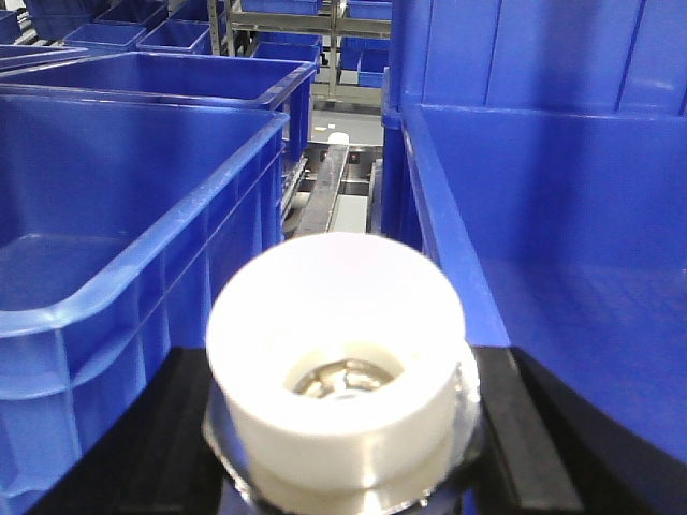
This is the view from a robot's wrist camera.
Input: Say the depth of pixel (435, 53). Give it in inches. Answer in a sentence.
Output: In this image, the depth of pixel (435, 53) is roughly 20.9 in.
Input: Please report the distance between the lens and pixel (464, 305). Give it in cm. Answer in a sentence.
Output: The camera sees pixel (464, 305) at a depth of 21.5 cm.
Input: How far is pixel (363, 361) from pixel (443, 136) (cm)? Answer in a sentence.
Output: Between pixel (363, 361) and pixel (443, 136), the distance is 46.8 cm.
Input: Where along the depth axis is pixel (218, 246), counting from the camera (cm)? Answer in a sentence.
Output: In this image, the depth of pixel (218, 246) is roughly 35.5 cm.
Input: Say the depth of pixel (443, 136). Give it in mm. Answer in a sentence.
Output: Seen from the camera, pixel (443, 136) lies at a depth of 541 mm.
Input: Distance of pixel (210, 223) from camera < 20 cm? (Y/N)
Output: N.
